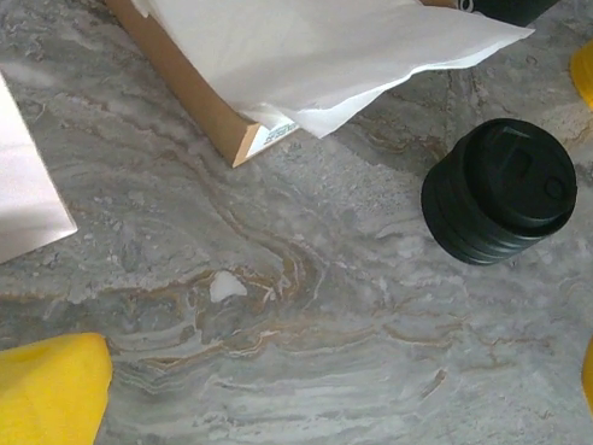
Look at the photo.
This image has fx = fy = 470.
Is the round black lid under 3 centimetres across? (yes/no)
no
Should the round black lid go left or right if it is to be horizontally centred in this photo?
left
